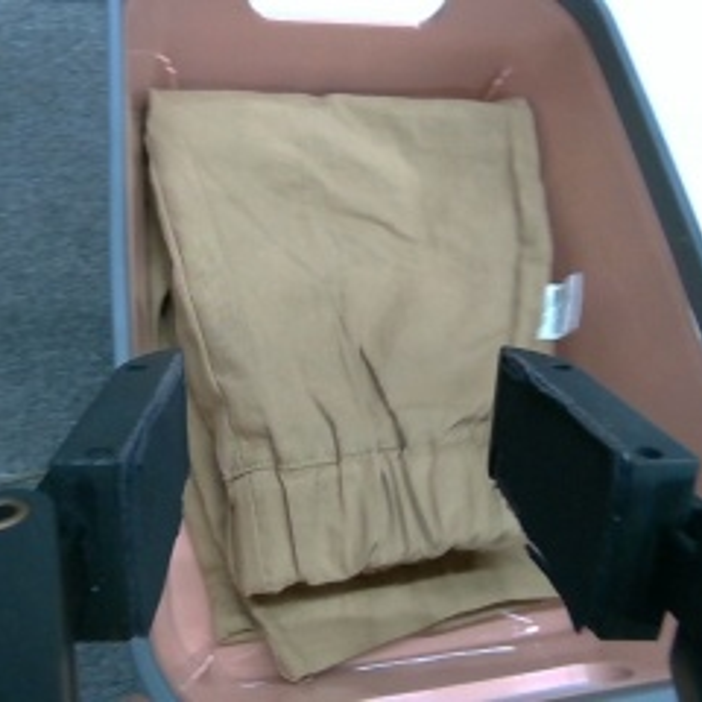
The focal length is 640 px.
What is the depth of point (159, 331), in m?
0.234
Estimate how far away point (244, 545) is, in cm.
20.8
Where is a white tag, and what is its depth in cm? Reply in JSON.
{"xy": [563, 308], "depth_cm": 26.8}
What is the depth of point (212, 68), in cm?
28.0
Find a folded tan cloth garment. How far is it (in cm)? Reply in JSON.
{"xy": [349, 337], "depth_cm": 25.4}
